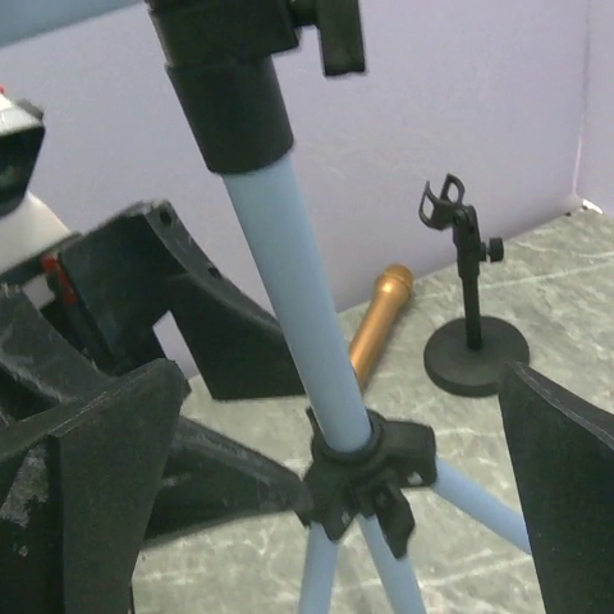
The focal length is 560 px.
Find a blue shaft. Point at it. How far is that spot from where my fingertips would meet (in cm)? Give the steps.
Where the fingertips would meet: pixel (336, 374), depth: about 14.9 cm
Blue shaft: pixel (262, 191), depth: about 14.5 cm
Ahead = object depth - fingertip depth = 14.5 - 14.9 = -0.4 cm
Right of the fingertips: about -1.9 cm
Down from the fingertips: about -4.8 cm
Straight-line distance = sqrt(ahead^2 + right^2 + down^2) = sqrt((-0.4)^2 + (-1.9)^2 + (-4.8)^2) = 5.2 cm
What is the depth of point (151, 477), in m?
0.129
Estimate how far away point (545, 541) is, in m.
0.113
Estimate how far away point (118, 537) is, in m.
0.112
